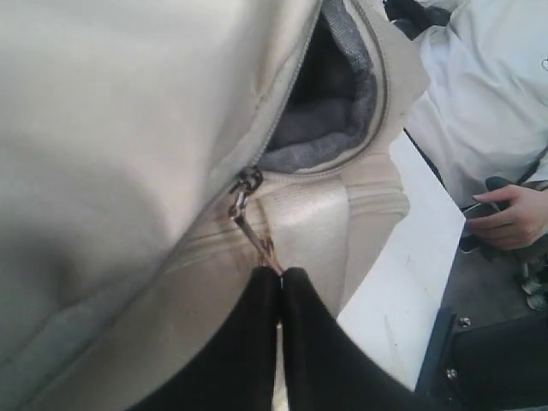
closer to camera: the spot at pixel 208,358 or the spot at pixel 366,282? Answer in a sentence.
Pretty sure it's the spot at pixel 208,358.
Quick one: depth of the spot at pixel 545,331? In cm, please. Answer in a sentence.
It's about 32.1 cm away.
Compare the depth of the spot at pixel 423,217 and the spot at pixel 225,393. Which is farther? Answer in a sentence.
The spot at pixel 423,217 is further.
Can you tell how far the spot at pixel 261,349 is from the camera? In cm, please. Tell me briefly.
Depth: 7.7 cm.
